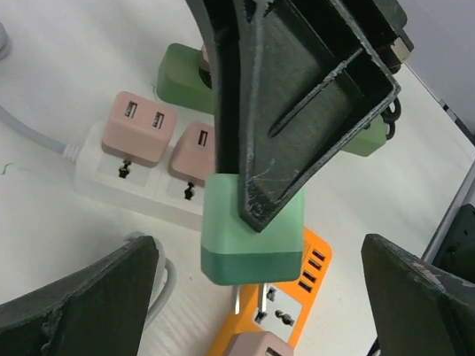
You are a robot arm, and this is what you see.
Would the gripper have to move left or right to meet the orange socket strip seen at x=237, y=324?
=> Left
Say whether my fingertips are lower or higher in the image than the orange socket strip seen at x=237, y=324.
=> Higher
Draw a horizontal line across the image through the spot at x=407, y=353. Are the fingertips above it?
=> Yes
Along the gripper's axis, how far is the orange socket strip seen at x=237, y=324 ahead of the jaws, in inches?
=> 0.8 in
